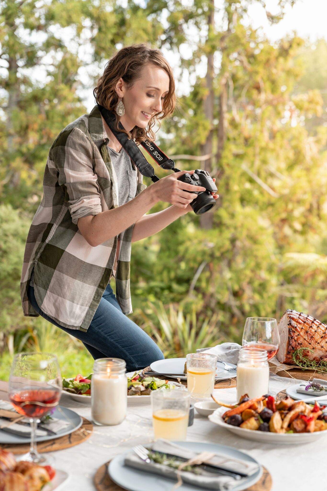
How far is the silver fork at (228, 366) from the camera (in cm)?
142.4
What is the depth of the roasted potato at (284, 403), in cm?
97.7
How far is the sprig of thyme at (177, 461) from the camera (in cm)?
76.3
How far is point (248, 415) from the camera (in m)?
0.954
